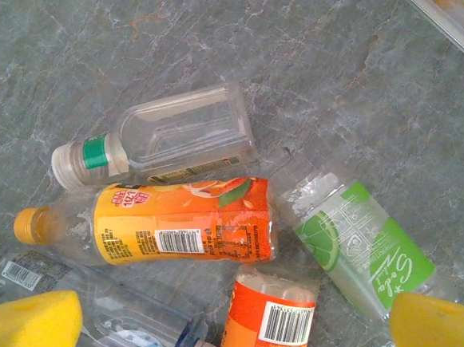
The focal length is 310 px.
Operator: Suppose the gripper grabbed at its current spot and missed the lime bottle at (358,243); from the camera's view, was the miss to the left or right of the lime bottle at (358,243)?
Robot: left
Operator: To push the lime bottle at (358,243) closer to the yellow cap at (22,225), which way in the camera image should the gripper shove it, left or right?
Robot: left
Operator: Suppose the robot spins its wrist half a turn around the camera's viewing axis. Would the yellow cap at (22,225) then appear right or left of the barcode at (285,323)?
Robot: right
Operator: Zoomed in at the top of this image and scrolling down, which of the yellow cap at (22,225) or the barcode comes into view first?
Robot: the yellow cap
